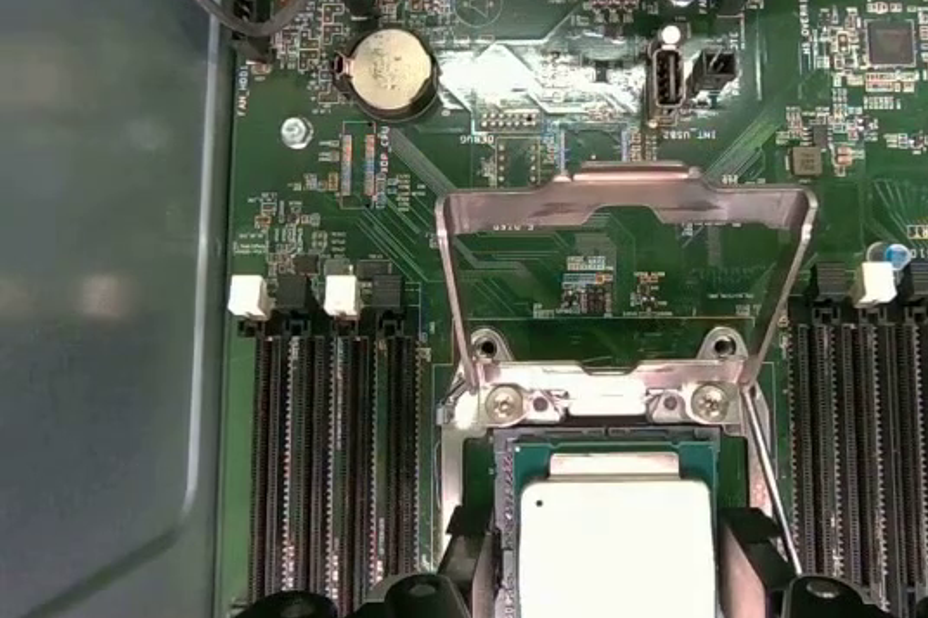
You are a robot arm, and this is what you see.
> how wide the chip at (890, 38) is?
1.2 cm
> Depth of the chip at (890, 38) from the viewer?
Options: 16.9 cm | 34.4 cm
16.9 cm
